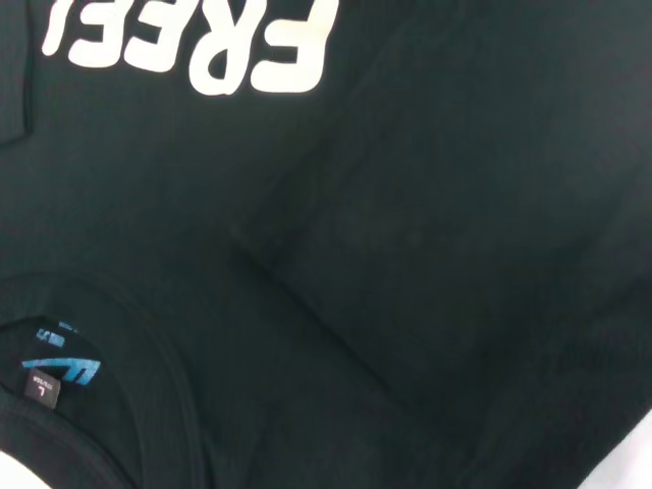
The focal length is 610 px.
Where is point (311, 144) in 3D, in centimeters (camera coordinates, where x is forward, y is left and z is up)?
(25.3, 0.9, 4.2)

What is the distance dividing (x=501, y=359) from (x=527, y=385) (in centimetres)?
1.1

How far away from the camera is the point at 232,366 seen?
0.242 metres

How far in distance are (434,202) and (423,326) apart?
0.149 ft

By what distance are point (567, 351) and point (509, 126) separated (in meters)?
0.080

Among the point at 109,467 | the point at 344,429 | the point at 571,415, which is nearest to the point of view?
the point at 571,415

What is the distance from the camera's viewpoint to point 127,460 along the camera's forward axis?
250 mm

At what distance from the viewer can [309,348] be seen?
0.757 feet

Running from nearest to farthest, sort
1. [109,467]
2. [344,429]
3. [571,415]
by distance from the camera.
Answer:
1. [571,415]
2. [344,429]
3. [109,467]

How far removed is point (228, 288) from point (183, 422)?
0.180 feet

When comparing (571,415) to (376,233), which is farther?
(376,233)

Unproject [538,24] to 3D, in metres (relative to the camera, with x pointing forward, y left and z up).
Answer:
(0.226, -0.075, 0.080)

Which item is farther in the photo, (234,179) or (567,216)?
(234,179)

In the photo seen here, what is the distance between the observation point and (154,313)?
26.3 cm

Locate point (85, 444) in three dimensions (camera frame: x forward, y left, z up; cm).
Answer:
(25.9, 10.3, -8.3)

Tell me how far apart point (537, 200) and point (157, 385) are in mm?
164

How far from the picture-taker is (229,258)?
0.836ft

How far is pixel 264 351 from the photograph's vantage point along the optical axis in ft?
0.780

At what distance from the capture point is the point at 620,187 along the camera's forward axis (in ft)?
0.656

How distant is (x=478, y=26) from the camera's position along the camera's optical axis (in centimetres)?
23.5

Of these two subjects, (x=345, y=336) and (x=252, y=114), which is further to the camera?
(x=252, y=114)

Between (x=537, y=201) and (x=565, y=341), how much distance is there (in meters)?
0.047

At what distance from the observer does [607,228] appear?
198 mm
